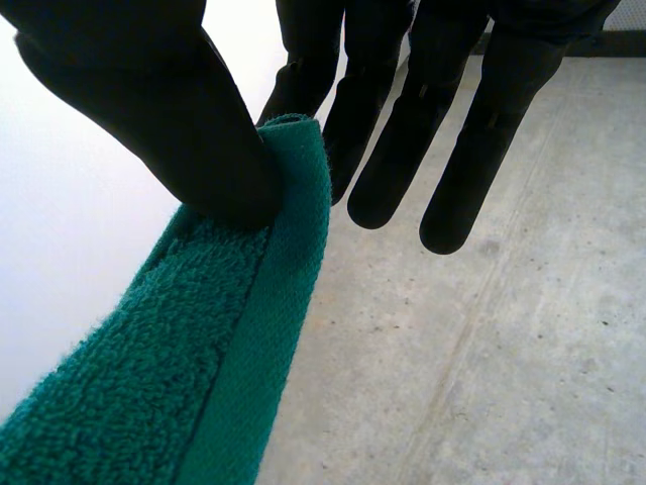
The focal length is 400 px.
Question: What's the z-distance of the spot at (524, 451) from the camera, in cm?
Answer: 64.7 cm

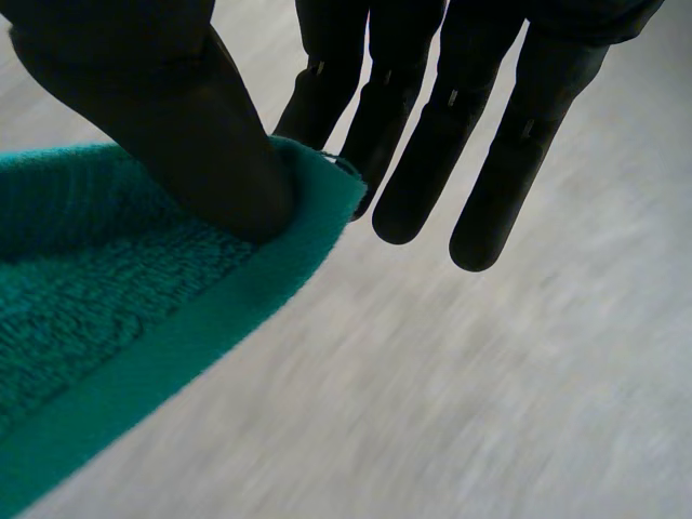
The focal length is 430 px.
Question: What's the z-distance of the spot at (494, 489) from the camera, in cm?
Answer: 53.1 cm

